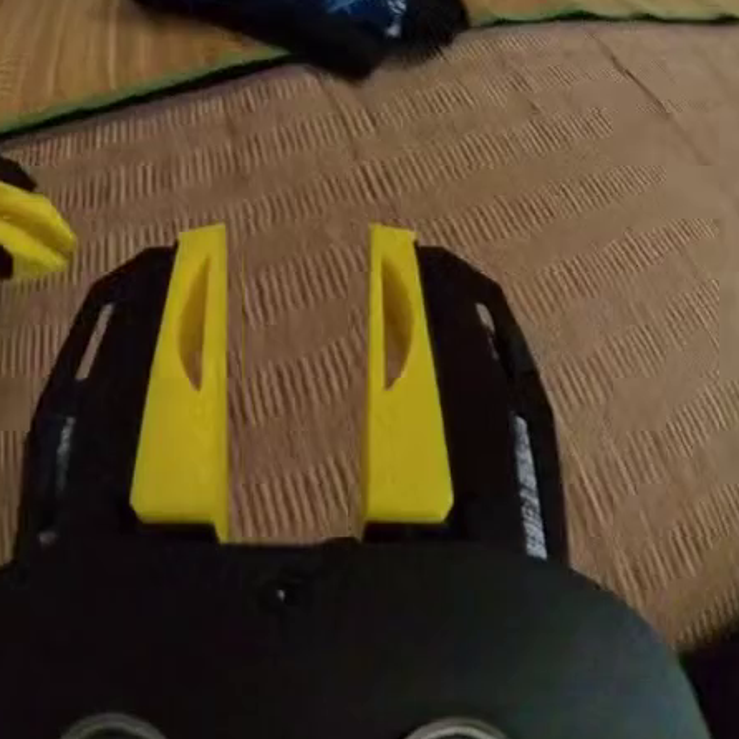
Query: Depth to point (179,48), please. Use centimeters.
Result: 36.9
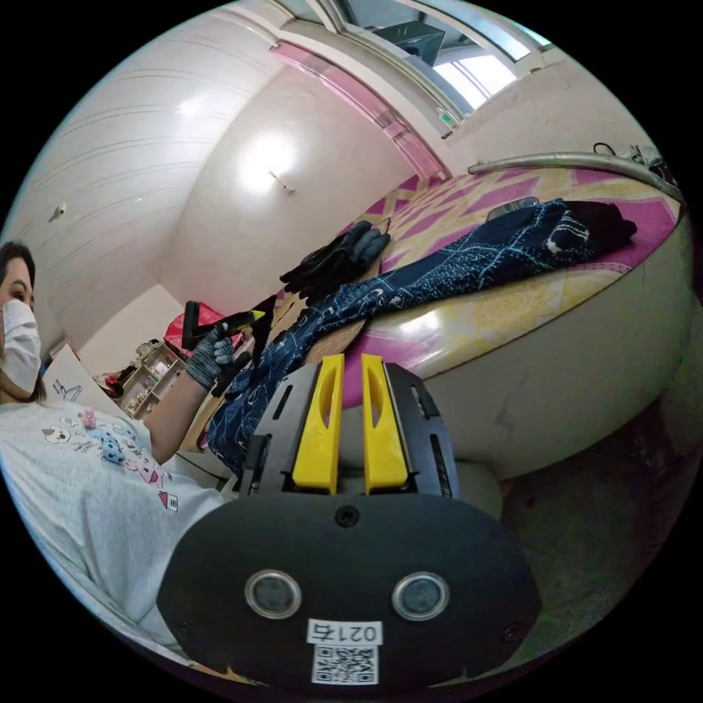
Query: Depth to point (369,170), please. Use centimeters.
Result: 161.4
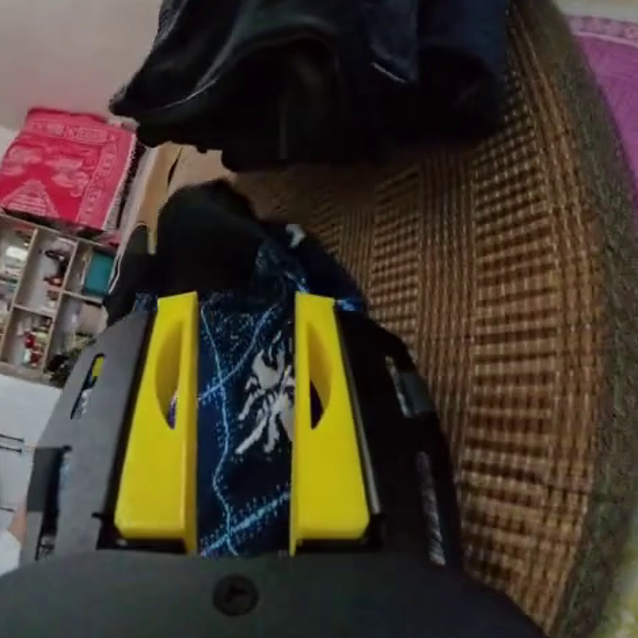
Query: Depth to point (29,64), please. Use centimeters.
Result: 197.7
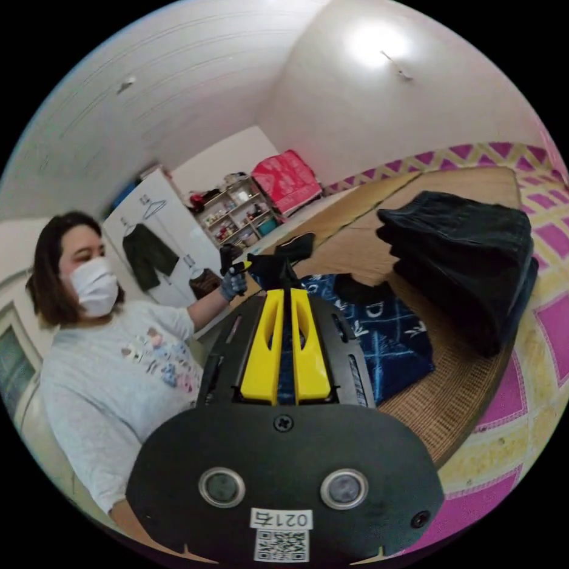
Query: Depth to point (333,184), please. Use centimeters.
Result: 268.8
